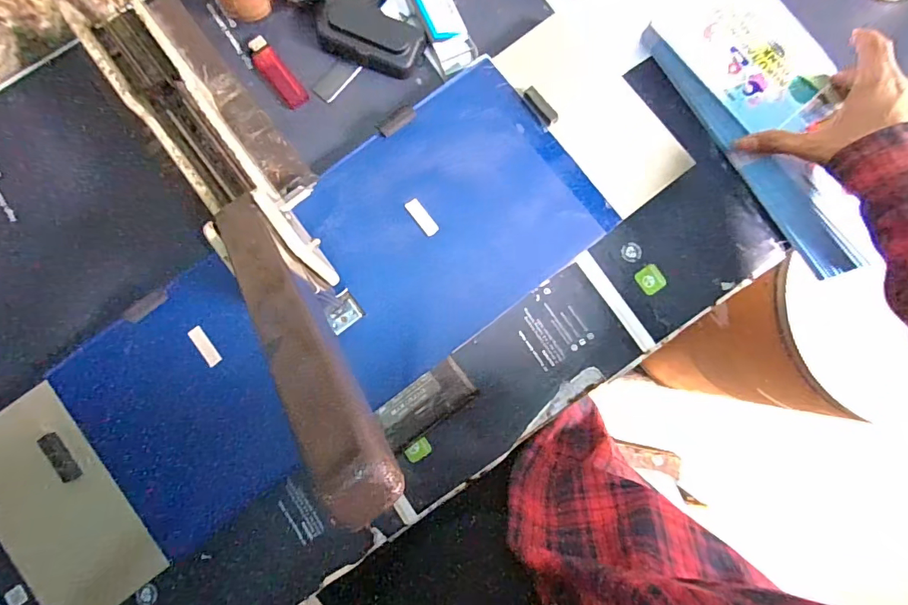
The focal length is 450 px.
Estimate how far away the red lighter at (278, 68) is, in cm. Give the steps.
Endpoints: (250, 39), (301, 107)
Real size ≈ 8.6 cm
Size in pixels = √((301 − 250)² + (107 − 39)²) = 85 px
Depth = focal length × real size ÷ size in pixels = 450 × 8.6 ÷ 85 = 45.5 cm
